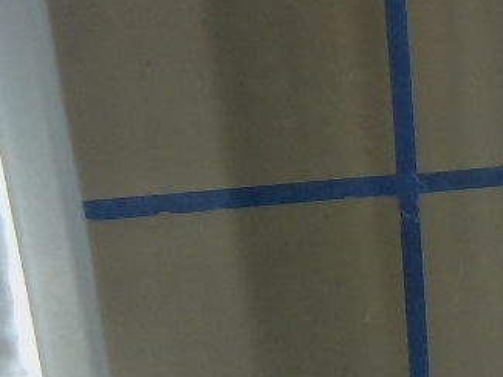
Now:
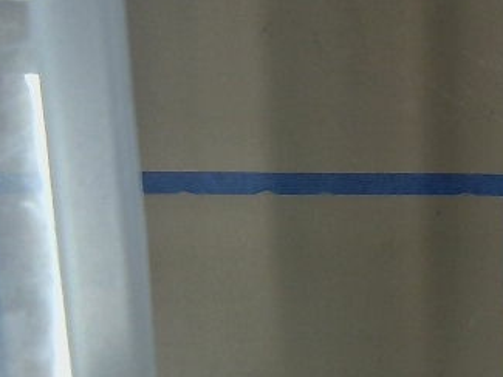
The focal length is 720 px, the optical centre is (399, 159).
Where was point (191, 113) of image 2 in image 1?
[87, 146]
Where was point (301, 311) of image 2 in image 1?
[209, 320]
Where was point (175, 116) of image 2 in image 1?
[73, 150]
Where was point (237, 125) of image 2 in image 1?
[132, 153]
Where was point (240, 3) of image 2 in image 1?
[123, 42]
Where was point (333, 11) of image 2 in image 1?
[209, 42]
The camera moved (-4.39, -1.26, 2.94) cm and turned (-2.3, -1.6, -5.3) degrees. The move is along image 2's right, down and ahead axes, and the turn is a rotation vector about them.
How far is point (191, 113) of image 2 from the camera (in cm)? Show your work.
Same point in image 1: (87, 146)
Lens distortion: small
With the camera's turn undone = (87, 146) rotated by (2.3, 1.6, 5.3) degrees = (114, 90)
Shift in x = 114 - 191 = -77 px
Pixels from centre = 114 - 399 = -285 px
Depth = (focal length · move right - pixels from centre · move ahead) / shift = (720 · (-4.39) - (-285) · 2.94) / (-77) = (-3160.8 - (-837.9)) / (-77) = -2322.9 / (-77) = 30.2 cm
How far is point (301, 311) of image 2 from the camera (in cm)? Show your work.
Same point in image 1: (209, 320)
Lens distortion: small
With the camera's turn undone = (209, 320) rotated by (2.3, 1.6, 5.3) degrees = (219, 272)
Shift in x = 219 - 301 = -82 px
Pixels from centre = 219 - 399 = -180 px
Depth = (focal length · move right - pixels from centre · move ahead) / shift = (720 · (-4.39) - (-180) · 2.94) / (-82) = (-3160.8 - (-529.2)) / (-82) = -2631.6 / (-82) = 32.1 cm
